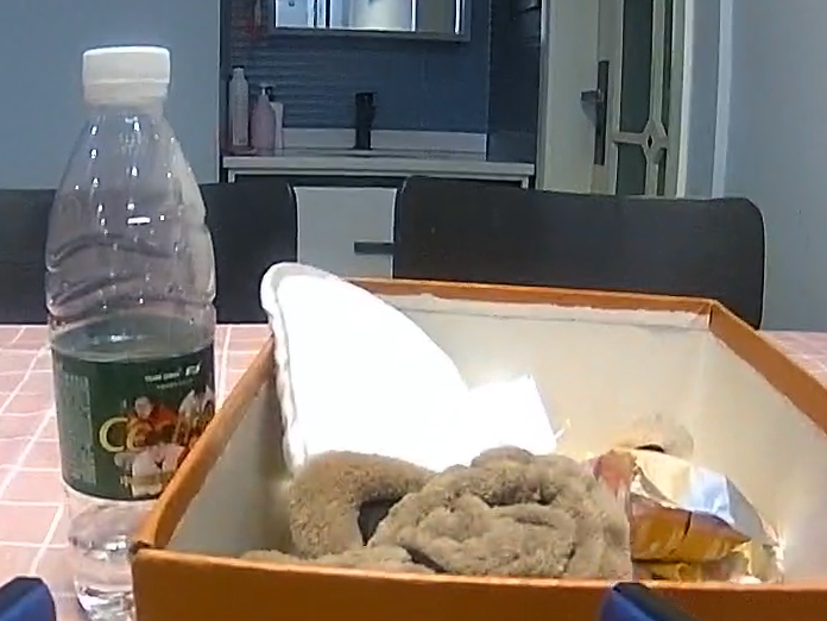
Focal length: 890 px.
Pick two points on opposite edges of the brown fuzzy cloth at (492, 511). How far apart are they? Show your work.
Real size: about 10.8 cm
Edge pixels: (287, 504), (626, 517)
Apparent size = sqrt((626 - 287)^2 + (517 - 504)^2) = 339 px
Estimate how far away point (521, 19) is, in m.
2.295
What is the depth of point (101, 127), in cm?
30.1
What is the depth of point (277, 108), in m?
2.541
